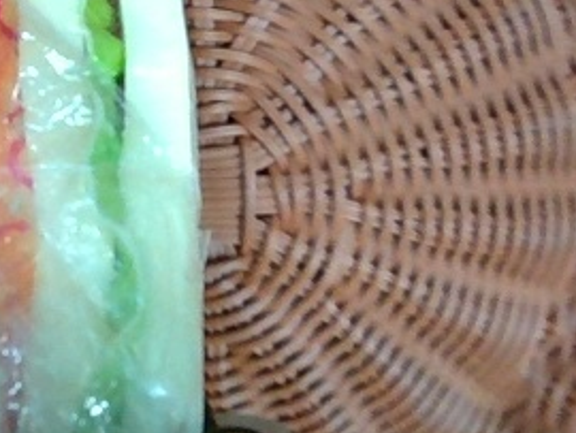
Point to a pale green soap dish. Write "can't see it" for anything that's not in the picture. can't see it
